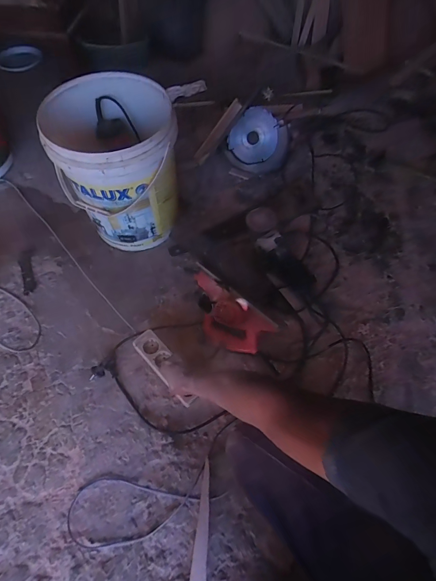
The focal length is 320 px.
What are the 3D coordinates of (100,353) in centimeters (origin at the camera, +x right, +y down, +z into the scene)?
(-30.9, 16.6, 84.3)

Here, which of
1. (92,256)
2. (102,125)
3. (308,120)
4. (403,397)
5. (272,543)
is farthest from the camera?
(308,120)

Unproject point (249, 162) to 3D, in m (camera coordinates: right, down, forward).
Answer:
(0.104, -0.428, 1.076)

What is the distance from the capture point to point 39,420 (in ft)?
2.520

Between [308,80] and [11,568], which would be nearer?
[11,568]

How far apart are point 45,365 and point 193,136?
0.906m

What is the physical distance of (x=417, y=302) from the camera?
88.5cm

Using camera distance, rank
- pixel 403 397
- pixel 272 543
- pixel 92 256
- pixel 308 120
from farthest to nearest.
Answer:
pixel 308 120 → pixel 92 256 → pixel 403 397 → pixel 272 543

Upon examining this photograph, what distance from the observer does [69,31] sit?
1235 mm

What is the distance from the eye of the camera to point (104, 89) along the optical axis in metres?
0.819

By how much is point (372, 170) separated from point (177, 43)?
3.381 feet

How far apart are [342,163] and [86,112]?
806mm

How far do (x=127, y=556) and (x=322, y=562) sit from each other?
1.353ft

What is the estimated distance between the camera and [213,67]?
1474 mm

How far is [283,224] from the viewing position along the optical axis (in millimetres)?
1025

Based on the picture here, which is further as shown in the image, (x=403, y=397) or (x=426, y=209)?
(x=426, y=209)

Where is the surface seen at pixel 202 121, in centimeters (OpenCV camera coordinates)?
(-6.0, -64.9, 123.4)

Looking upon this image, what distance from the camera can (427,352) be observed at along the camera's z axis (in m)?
0.849

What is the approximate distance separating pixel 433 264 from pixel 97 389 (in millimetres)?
1011

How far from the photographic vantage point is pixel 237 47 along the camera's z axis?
142.1 cm

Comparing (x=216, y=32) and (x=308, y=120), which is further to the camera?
(x=216, y=32)

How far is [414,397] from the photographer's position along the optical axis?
791 mm

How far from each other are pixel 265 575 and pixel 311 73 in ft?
5.385
